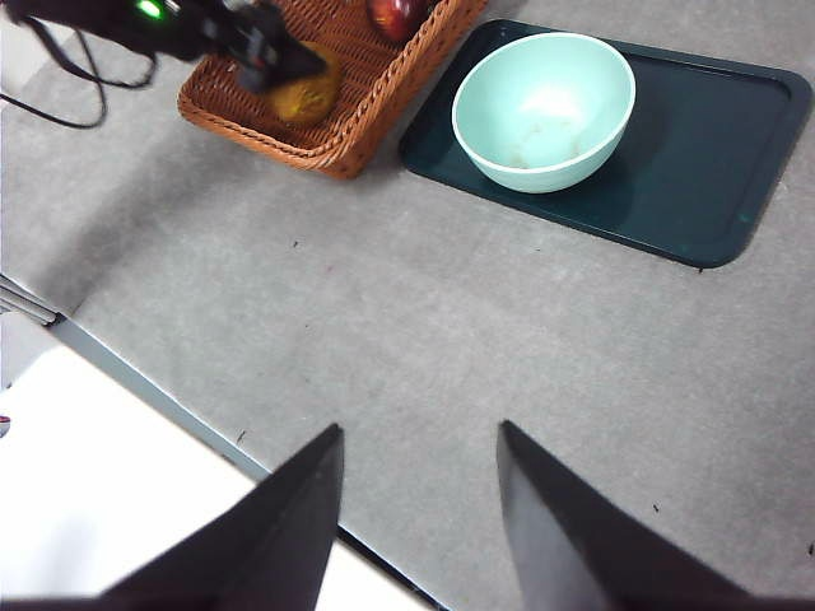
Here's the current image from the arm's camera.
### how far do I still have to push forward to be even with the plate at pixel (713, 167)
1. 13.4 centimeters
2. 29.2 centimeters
2. 29.2 centimeters

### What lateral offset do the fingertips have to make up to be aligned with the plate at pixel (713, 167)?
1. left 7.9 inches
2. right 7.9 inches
2. right 7.9 inches

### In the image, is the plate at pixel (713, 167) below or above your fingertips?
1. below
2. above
2. above

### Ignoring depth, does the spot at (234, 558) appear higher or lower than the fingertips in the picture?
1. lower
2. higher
1. lower

